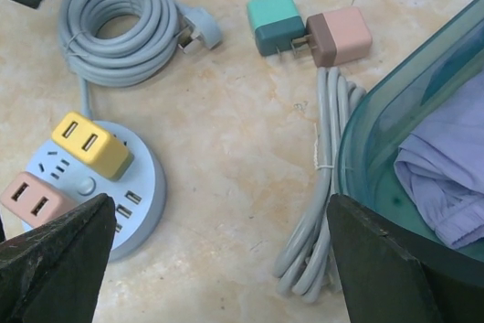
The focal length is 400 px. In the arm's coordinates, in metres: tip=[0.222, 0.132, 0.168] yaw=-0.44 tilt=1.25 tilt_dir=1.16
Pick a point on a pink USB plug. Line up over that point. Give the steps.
Pink USB plug: at (30, 199)
Going straight down, the gripper lands at: (241, 255)
Offset right in the image ≈ -0.130 m
Offset up in the image ≈ 0.026 m
Image right, in the arm's axes = (cos(yaw), sin(yaw)) = (cos(-0.44), sin(-0.44)) = (0.905, -0.426)
Image up, in the arm's axes = (-sin(yaw), cos(yaw)) = (0.426, 0.905)
Move = offset right · image right + offset up · image up = -0.130 · (0.905, -0.426) + 0.026 · (0.426, 0.905) = (-0.107, 0.079) m
Goal = tip + move = (0.222, 0.132) + (-0.107, 0.079) = (0.115, 0.211) m
Length of the move = √((-0.107)² + 0.079²) = 0.133 m
Lined up before moving (within 0.02 m)? 0.133 ≥ 0.02, so no
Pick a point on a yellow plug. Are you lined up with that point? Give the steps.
Yellow plug: at (84, 139)
Going straight down, the gripper lands at: (241, 255)
Offset right in the image ≈ -0.100 m
Offset up in the image ≈ 0.065 m
Image right, in the arm's axes = (cos(yaw), sin(yaw)) = (cos(-0.44), sin(-0.44)) = (0.905, -0.426)
Image up, in the arm's axes = (-sin(yaw), cos(yaw)) = (0.426, 0.905)
Move = offset right · image right + offset up · image up = -0.100 · (0.905, -0.426) + 0.065 · (0.426, 0.905) = (-0.063, 0.101) m
Goal = tip + move = (0.222, 0.132) + (-0.063, 0.101) = (0.159, 0.233) m
Length of the move = √((-0.063)² + 0.101²) = 0.119 m
Lined up (within 0.02 m)? 0.119 ≥ 0.02, so no
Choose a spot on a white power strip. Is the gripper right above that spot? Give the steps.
White power strip: at (135, 191)
Going straight down, the gripper lands at: (241, 255)
Offset right in the image ≈ -0.077 m
Offset up in the image ≈ 0.042 m
Image right, in the arm's axes = (cos(yaw), sin(yaw)) = (cos(-0.44), sin(-0.44)) = (0.905, -0.426)
Image up, in the arm's axes = (-sin(yaw), cos(yaw)) = (0.426, 0.905)
Move = offset right · image right + offset up · image up = -0.077 · (0.905, -0.426) + 0.042 · (0.426, 0.905) = (-0.052, 0.071) m
Goal = tip + move = (0.222, 0.132) + (-0.052, 0.071) = (0.170, 0.203) m
Length of the move = √((-0.052)² + 0.071²) = 0.088 m
Lined up (within 0.02 m)? 0.088 ≥ 0.02, so no
